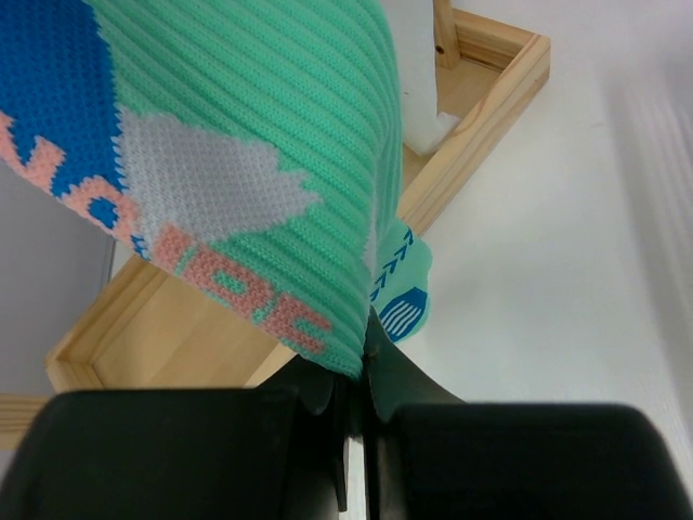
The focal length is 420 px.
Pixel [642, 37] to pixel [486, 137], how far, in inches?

7.0

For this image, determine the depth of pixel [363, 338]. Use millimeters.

95

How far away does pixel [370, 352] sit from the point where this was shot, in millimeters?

99

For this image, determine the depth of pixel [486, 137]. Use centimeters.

38.7

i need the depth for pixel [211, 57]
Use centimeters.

7.9

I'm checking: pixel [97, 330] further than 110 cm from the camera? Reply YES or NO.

NO

